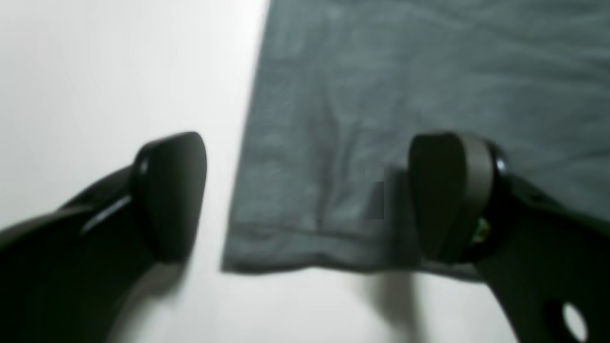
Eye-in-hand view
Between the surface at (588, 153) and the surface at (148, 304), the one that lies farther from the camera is the surface at (588, 153).
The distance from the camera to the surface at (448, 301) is 4.7 inches.
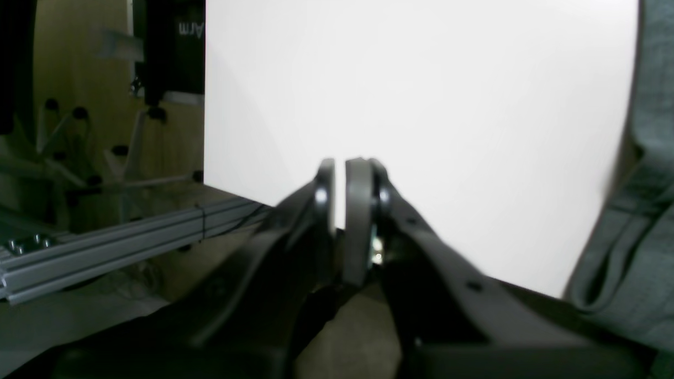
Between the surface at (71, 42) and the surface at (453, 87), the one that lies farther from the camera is the surface at (71, 42).
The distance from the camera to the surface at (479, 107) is 5.6 inches.
